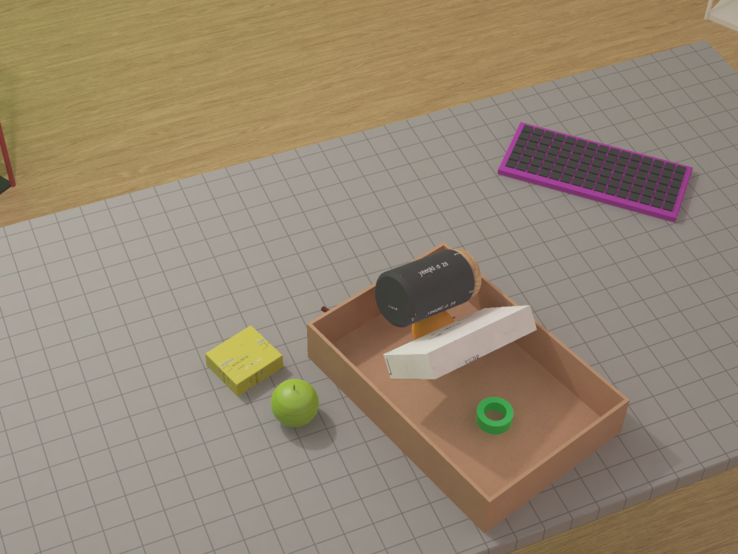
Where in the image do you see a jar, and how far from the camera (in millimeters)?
[427, 286], 1798 millimeters

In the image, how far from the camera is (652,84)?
7.671 feet

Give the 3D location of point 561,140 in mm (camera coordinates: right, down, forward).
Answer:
(326, -232, 2206)

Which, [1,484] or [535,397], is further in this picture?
[535,397]

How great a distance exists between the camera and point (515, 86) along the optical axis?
11.059 ft

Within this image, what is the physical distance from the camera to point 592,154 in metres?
2.183

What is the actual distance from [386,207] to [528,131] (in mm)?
299

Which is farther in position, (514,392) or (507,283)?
(507,283)

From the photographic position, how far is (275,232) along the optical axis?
206.9 cm

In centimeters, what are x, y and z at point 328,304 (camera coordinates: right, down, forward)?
(-6.2, 4.1, 196.9)

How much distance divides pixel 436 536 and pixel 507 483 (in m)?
0.127

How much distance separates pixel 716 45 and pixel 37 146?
1803 mm

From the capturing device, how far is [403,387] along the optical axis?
1.861 metres

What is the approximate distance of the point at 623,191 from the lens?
212.4 centimetres

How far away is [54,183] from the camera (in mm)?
3093

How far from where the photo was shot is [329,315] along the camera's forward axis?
186.0 centimetres

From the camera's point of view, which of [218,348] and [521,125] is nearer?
[218,348]

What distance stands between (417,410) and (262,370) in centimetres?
22.8
